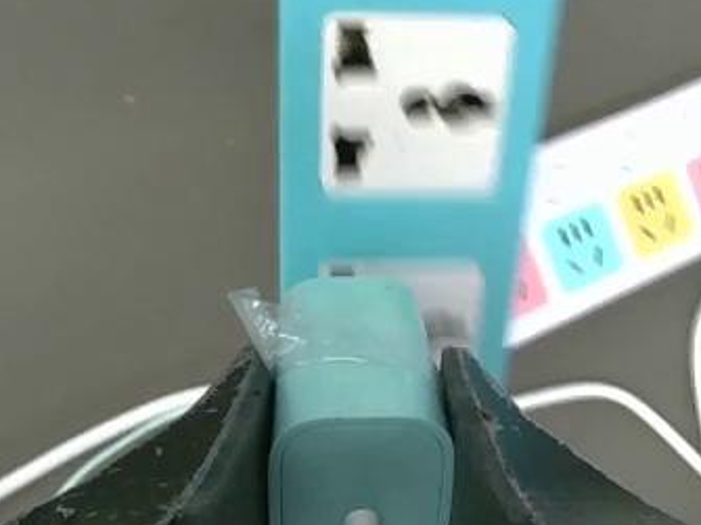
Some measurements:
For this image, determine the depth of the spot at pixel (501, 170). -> It's roughly 16.2 centimetres from the lens.
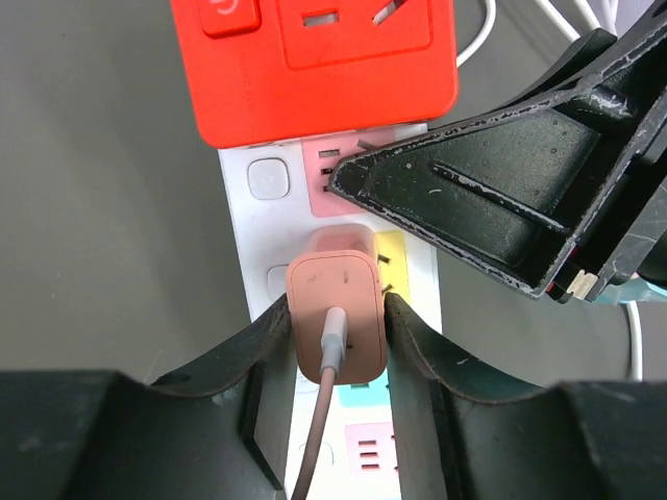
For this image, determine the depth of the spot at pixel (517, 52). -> It's roughly 32.6 centimetres from the lens.
